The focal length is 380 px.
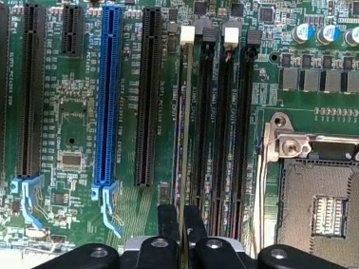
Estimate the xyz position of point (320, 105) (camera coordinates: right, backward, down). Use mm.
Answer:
(71, -195, -15)

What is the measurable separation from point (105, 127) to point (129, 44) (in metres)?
0.045

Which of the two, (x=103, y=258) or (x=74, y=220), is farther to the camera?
(x=74, y=220)

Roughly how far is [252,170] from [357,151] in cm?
5.4

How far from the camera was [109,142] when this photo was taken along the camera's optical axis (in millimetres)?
187

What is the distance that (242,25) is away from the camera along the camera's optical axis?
191mm

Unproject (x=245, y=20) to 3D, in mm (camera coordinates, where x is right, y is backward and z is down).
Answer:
(34, -191, -59)

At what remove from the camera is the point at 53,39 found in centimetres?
19.1

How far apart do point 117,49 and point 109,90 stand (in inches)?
0.82

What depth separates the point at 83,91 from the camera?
194mm

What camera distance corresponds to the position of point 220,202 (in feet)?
0.646

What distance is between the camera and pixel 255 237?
0.655ft

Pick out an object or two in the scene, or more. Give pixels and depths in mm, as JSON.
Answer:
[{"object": "empty CPU socket", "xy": [332, 206], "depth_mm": 199}, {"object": "ram", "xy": [183, 126], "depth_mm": 186}]

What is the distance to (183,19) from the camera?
0.191m

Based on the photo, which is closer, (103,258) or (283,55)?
(103,258)

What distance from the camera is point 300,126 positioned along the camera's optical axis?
196mm

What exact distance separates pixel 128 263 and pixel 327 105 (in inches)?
5.34
